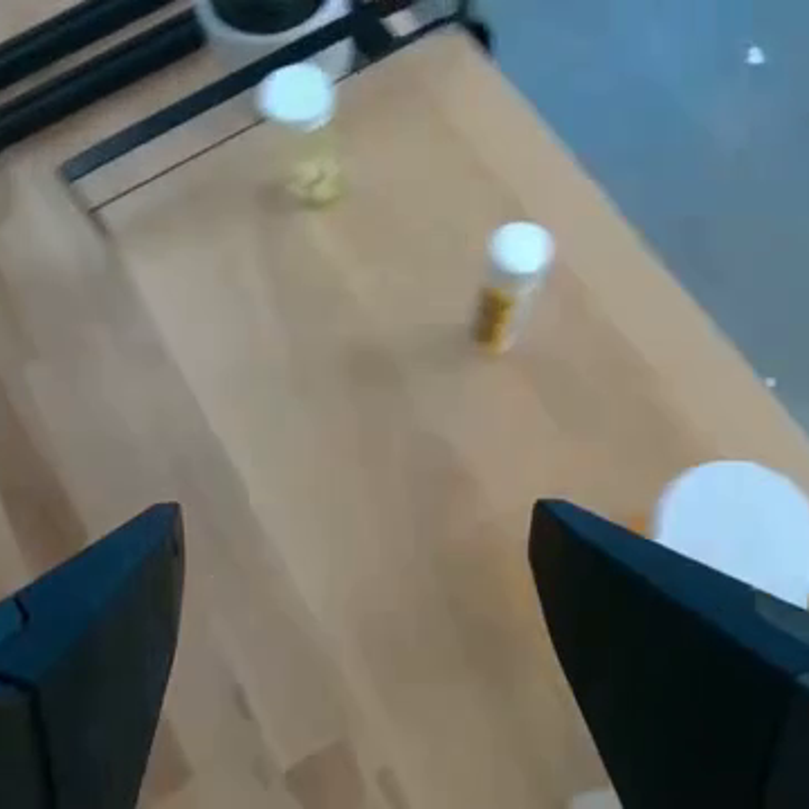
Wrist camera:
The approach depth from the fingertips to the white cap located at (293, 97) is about 7.9 in.
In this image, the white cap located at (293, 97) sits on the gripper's left.
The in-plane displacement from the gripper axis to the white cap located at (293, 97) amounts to 0.5 in left and 2.7 in up.
